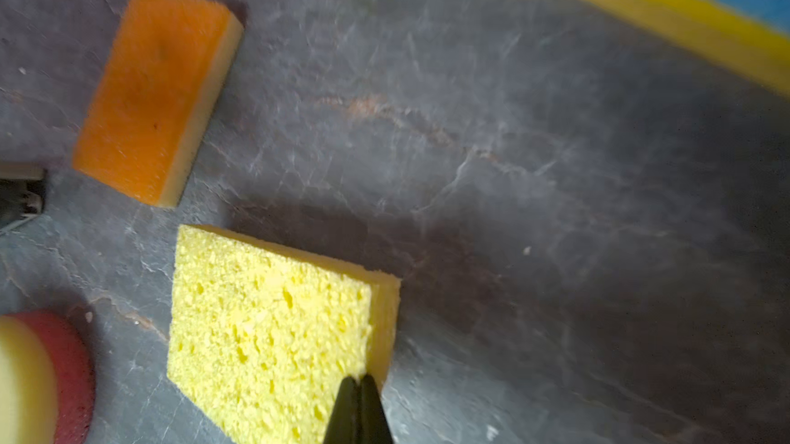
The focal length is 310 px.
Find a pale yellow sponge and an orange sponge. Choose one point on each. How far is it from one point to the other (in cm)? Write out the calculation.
Pale yellow sponge: at (286, 318), depth ≈ 10.9 cm
Orange sponge: at (180, 32), depth ≈ 17.8 cm
Gap in the image plane ≈ 15.6 cm
Depth gap = 17.8 - 10.9 = 6.9 cm
Distance = sqrt(gap in the image plane^2 + depth gap^2) = sqrt(15.6^2 + 6.9^2) = 17.1 cm
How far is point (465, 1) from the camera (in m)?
0.163
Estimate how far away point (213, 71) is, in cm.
18.1
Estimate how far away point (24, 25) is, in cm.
23.9
